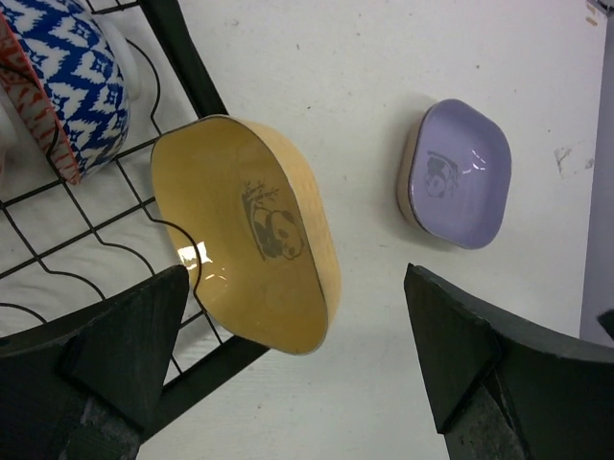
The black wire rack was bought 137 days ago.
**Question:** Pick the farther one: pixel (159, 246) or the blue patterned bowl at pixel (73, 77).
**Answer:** pixel (159, 246)

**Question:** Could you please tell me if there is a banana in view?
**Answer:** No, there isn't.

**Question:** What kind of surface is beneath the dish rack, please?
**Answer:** A plain whitish surface

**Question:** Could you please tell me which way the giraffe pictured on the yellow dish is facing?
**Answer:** The animal pictured on the yellow dish is a panda, not a giraffe.

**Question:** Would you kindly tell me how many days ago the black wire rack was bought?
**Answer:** The black wire rack was bought 137 days ago.

